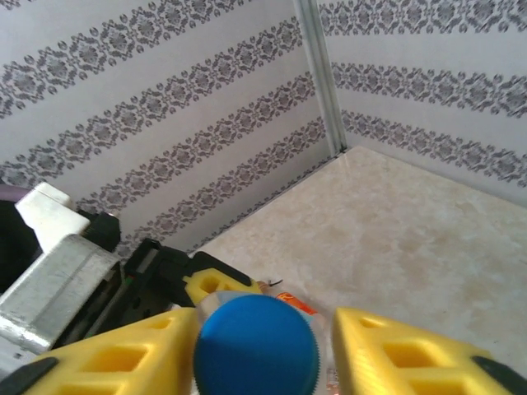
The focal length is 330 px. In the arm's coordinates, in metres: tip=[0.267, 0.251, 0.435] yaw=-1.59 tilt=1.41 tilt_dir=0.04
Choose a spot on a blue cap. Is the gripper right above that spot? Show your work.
Blue cap: pixel (257, 346)
Going straight down, the gripper lands at: (265, 323)
Error right in the image: about 0.001 m
Error up in the image: about -0.013 m
Image right, in the arm's axes = (cos(yaw), sin(yaw)) = (cos(-1.59), sin(-1.59)) = (-0.019, -1.000)
Image up, in the arm's axes = (-sin(yaw), cos(yaw)) = (1.000, -0.019)
Move = error right * image right + error up * image up = 0.001 * (-0.019, -1.000) + (-0.013) * (1.000, -0.019) = (-0.013, -0.001) m
Goal = tip + move = (0.267, 0.251) + (-0.013, -0.001) = (0.254, 0.250) m
Distance to move = sqrt((-0.013)^2 + (-0.001)^2) = 0.013 m
Lined up (within 0.02 m)? 0.013 < 0.02, so yes
